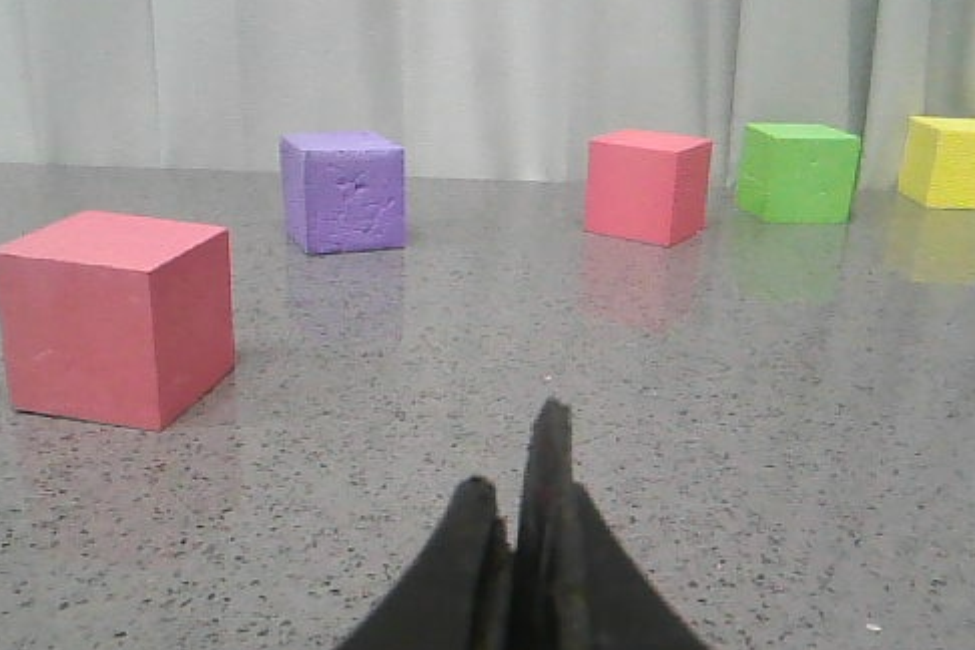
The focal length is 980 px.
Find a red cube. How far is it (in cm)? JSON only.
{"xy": [113, 301], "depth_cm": 33.9}
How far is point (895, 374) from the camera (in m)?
0.437
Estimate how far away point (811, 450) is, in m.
0.363
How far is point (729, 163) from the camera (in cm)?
78.9
